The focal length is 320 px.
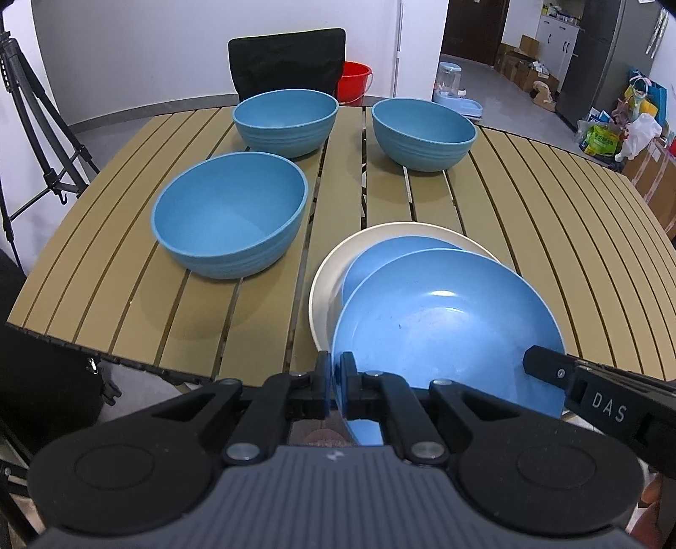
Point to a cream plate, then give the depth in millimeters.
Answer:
(325, 292), 269 millimeters

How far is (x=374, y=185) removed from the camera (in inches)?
15.74

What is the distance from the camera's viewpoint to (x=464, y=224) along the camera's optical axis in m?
0.359

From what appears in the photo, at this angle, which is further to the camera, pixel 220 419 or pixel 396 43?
pixel 396 43

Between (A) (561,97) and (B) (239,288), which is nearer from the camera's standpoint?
(B) (239,288)

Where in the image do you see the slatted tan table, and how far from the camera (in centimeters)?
(549, 237), 35.8 centimeters

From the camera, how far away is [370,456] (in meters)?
0.057

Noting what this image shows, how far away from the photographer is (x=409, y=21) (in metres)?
1.165

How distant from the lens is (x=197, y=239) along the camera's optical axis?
0.311m

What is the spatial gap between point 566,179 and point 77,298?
793mm

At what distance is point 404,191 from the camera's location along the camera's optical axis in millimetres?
394

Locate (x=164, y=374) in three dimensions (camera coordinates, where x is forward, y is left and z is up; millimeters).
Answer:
(240, 153, -81)

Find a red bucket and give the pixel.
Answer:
[355,78]

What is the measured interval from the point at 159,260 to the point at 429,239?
0.942ft

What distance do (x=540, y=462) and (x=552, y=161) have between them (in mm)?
659

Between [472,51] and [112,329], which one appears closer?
[112,329]

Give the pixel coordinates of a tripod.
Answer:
(34, 127)

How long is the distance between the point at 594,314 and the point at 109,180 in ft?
2.433

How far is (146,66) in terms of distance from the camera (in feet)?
4.582

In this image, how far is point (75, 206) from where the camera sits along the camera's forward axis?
0.377 m

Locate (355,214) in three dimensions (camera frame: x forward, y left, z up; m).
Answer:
(0.360, -0.020, 0.079)
